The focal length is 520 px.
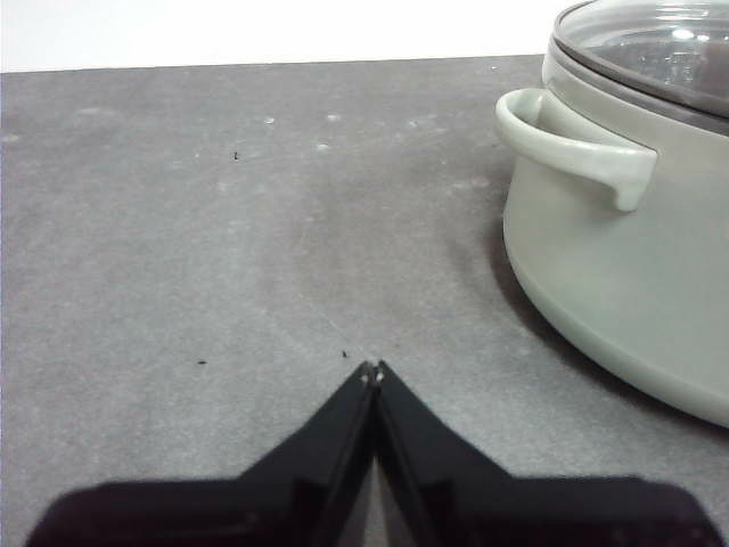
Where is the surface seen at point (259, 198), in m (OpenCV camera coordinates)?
(-0.087, -0.057, 0.394)

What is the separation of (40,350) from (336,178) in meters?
0.24

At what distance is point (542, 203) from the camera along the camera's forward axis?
242mm

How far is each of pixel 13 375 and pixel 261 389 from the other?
0.12m

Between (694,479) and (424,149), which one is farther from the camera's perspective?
(424,149)

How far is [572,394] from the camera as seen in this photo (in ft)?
0.81

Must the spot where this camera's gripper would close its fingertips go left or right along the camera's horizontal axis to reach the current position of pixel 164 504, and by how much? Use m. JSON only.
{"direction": "left", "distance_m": 0.022}

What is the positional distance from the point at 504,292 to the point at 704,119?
15.6 cm

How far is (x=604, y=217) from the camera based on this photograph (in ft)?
0.67

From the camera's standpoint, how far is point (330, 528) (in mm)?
77

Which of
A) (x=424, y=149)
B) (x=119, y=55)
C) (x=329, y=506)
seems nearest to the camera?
(x=329, y=506)

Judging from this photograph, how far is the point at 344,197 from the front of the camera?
39.8cm

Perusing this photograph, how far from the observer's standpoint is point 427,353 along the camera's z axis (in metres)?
0.27

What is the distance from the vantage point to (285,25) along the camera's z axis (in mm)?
665

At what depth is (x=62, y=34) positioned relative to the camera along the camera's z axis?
633 mm

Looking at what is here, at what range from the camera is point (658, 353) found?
0.21 metres

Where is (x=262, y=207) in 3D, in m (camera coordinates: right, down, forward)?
(-0.082, -0.049, 0.383)

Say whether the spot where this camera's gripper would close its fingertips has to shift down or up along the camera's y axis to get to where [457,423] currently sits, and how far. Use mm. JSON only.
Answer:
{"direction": "down", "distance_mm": 41}

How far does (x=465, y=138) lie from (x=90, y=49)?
0.49m

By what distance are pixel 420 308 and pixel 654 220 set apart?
137mm

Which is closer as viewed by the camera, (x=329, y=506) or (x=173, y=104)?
(x=329, y=506)

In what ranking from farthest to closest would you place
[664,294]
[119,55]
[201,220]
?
[119,55] > [201,220] > [664,294]

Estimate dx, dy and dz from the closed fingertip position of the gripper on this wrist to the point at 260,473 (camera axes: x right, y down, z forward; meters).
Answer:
(-0.017, 0.004, -0.053)

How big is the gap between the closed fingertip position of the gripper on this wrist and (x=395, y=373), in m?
0.13

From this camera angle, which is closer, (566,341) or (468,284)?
(566,341)

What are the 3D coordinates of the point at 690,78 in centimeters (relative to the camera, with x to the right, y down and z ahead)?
(19.6, -12.1, 31.9)

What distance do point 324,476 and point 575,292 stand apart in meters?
0.18
